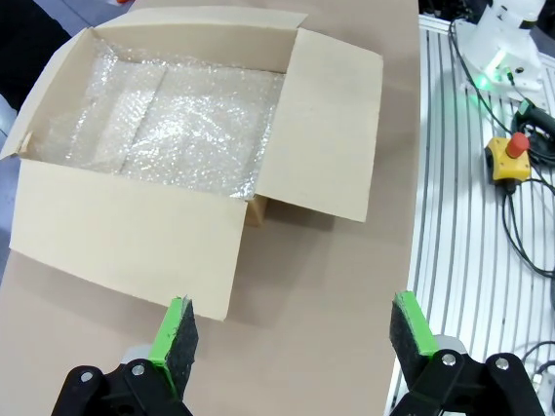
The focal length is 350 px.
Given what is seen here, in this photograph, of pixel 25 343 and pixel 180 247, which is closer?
pixel 180 247

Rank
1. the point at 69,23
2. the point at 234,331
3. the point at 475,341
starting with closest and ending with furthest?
the point at 234,331 < the point at 475,341 < the point at 69,23

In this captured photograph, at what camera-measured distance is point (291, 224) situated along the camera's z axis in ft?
1.485

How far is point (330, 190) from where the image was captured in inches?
14.50

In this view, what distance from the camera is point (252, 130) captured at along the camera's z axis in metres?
0.497

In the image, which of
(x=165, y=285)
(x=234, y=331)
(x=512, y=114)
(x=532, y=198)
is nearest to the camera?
(x=165, y=285)

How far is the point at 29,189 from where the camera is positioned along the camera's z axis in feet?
1.312

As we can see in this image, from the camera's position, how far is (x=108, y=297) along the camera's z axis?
432 millimetres

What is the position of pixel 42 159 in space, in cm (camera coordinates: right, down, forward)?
(-35.9, -7.3, 45.3)

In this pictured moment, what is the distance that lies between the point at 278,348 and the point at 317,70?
0.340 meters

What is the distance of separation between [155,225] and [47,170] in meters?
0.187

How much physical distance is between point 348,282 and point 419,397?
350 mm

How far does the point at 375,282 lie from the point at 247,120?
0.941 ft

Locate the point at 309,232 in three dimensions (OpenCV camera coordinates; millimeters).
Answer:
(41, 31, 448)

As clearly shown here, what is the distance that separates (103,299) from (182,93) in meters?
0.333

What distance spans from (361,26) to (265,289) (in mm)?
486

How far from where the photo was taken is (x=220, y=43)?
19.45 inches

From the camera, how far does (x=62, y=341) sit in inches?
16.21

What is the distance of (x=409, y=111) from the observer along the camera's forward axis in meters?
0.504

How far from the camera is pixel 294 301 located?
418 mm

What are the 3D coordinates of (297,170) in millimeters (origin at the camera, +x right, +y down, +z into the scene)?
(21, -40, 368)

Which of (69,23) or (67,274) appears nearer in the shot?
(67,274)
